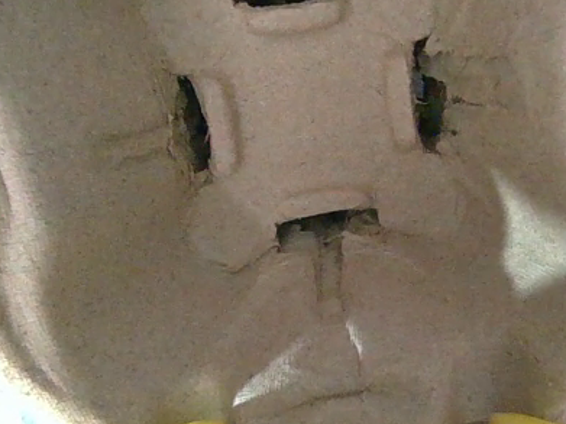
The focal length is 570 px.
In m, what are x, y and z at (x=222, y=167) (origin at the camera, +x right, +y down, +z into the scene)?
(-0.012, -0.009, 0.117)

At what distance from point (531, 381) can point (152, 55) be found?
0.086m

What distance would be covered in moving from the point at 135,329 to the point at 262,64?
0.055 metres

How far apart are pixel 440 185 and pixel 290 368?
49 millimetres

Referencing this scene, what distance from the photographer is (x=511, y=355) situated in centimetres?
8.5

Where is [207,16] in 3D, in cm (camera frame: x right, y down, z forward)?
(-1.4, -3.7, 11.0)

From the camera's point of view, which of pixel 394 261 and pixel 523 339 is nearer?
pixel 523 339

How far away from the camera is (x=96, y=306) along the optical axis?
94 millimetres

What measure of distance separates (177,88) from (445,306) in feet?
0.213

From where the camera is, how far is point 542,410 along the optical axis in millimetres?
82

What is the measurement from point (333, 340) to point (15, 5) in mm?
67

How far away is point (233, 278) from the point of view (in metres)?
0.115

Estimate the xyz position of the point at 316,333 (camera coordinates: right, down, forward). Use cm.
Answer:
(0.6, 2.0, 9.3)

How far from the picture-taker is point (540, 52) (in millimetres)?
77

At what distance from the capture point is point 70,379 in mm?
89

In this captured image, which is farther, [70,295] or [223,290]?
[223,290]

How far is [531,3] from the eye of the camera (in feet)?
0.256

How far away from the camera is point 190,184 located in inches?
4.52

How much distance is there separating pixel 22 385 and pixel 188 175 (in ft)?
0.153

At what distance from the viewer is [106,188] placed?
0.313 ft
